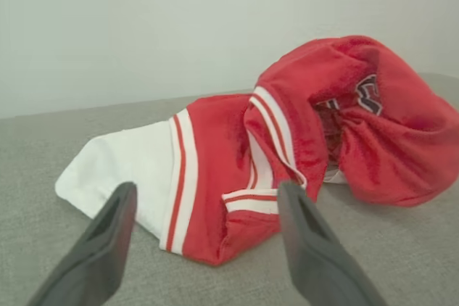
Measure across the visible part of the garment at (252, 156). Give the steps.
Actual span ≈ 25.2 cm
Opposite edges: (79, 209), (442, 99)
Span in the image = √((442 − 79)² + (209 − 99)²) = 379 px
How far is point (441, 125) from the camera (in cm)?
22.3
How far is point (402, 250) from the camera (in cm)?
24.3
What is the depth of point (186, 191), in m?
0.237
